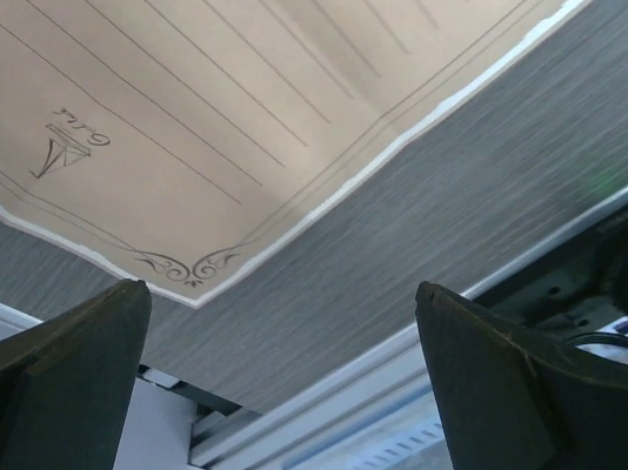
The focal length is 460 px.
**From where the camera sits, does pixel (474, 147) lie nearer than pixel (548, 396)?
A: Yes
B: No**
B

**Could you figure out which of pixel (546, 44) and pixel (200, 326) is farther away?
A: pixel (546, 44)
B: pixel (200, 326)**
B

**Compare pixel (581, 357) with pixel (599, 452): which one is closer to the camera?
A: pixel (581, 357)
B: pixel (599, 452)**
B

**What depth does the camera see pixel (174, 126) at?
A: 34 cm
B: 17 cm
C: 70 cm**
B

